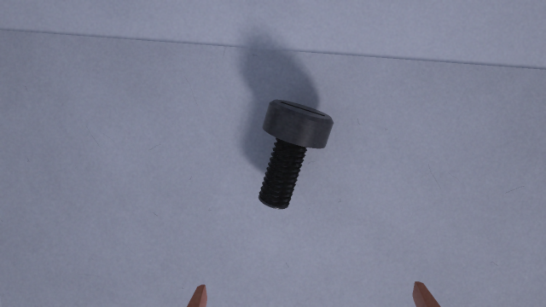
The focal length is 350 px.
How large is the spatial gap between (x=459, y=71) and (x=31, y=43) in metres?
0.271

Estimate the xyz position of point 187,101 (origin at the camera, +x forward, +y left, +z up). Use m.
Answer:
(0.228, 0.055, 0.034)

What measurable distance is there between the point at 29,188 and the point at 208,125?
15.2 cm

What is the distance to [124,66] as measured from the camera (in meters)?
0.229

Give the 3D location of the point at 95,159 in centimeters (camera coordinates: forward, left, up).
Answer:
(25.0, 12.6, -0.5)

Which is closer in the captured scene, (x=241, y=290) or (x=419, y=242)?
(x=419, y=242)

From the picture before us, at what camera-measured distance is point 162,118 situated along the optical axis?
23.4 centimetres

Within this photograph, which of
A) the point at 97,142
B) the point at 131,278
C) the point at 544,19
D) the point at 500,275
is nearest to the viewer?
the point at 544,19

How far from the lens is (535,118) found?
7.77 inches

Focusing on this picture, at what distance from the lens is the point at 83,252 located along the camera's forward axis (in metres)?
0.271

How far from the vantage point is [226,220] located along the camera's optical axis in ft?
0.801

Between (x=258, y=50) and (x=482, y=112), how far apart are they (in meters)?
0.134

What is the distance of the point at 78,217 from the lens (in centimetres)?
26.4

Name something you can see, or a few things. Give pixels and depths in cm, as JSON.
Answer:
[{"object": "bolt", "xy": [287, 153], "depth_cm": 19.7}]

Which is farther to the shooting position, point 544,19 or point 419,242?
point 419,242

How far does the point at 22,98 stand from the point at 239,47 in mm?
160

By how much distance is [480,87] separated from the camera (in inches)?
7.80

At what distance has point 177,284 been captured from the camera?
0.264m
